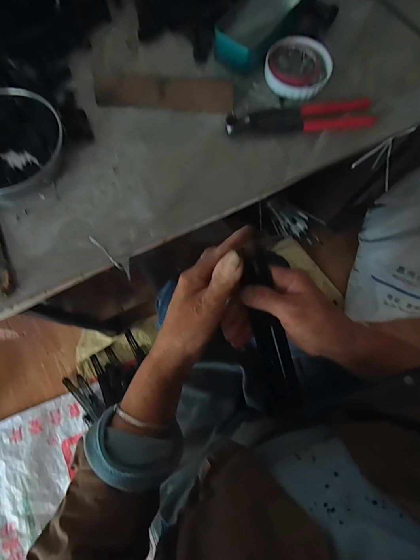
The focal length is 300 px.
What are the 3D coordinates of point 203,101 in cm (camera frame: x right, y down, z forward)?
(-0.9, -24.0, 40.4)

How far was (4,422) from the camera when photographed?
102.2 cm

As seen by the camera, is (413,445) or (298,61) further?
(298,61)

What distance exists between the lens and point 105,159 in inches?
15.30

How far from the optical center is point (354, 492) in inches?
8.46

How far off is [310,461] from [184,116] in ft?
1.40

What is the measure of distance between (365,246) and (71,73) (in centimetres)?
100.1

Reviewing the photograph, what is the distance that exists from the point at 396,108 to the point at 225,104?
24.0 centimetres

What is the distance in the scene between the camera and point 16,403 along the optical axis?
3.463ft

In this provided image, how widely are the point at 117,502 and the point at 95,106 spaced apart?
450 mm

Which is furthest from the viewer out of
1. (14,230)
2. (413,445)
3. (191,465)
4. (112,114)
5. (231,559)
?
(191,465)

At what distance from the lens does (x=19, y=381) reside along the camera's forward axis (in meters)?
1.07

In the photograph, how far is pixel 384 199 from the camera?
971mm

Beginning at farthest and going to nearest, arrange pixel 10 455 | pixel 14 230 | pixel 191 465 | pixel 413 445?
pixel 10 455 > pixel 191 465 > pixel 14 230 > pixel 413 445

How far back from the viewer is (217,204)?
38.5 centimetres

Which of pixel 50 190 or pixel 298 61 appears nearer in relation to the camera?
pixel 50 190

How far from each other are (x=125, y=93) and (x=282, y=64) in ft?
0.73

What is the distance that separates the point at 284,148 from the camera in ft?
1.29

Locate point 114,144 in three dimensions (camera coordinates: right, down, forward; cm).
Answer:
(-12.4, -17.8, 39.3)

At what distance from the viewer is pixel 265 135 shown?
15.55 inches

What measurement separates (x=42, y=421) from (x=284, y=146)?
1.13m

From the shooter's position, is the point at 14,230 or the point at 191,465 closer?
the point at 14,230

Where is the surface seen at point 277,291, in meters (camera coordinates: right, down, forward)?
(0.070, 0.012, 0.313)
